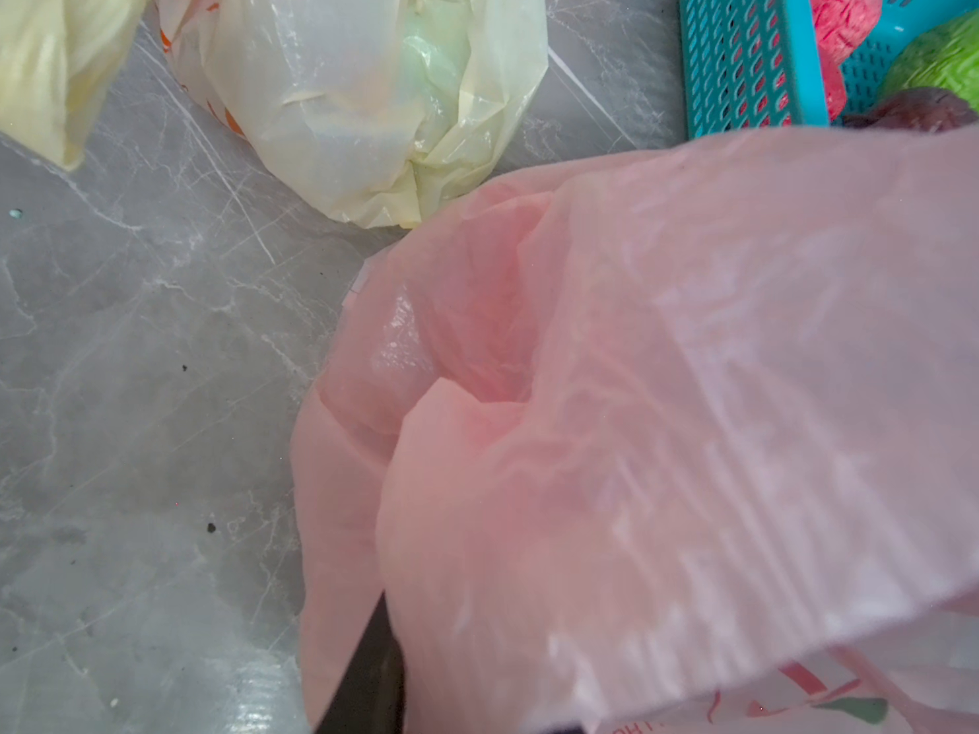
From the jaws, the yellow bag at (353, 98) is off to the left as seen in the photo.
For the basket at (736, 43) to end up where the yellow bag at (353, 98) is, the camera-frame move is 19 centimeters left, 7 centimeters down and 7 centimeters back.
